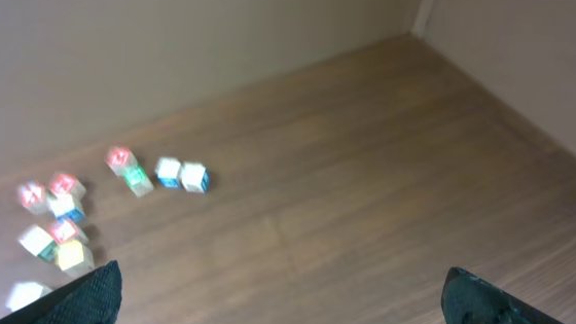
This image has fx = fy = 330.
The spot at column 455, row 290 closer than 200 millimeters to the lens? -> Yes
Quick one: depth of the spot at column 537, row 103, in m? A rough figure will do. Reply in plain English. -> From where the picture was taken, the spot at column 537, row 103 is about 0.58 meters away.
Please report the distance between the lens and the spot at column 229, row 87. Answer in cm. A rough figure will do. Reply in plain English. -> From the lens, the spot at column 229, row 87 is about 66 centimeters away.
